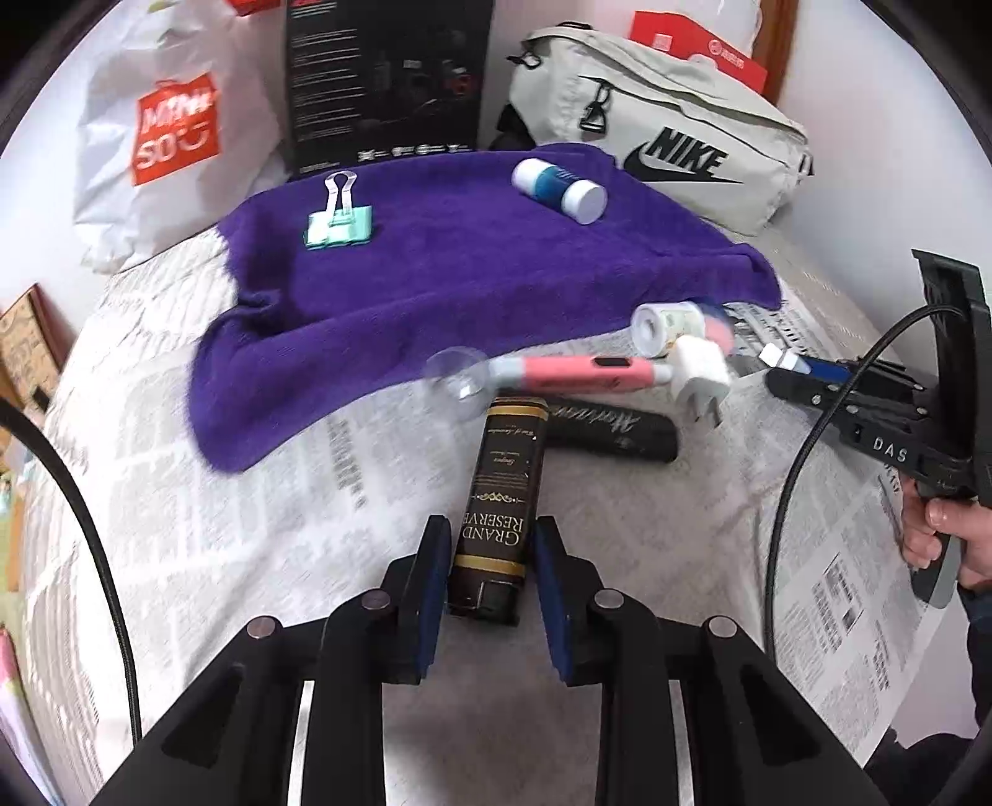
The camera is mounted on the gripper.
will need to grip the dark brown tube seen at (490, 558), how wide is it
Measure in centimeters. No need to be exact. Answer in JSON. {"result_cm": 2}
Guess how far the purple towel is from the lens. Measure in centimeters. No need to be exact. Answer in JSON. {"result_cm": 22}
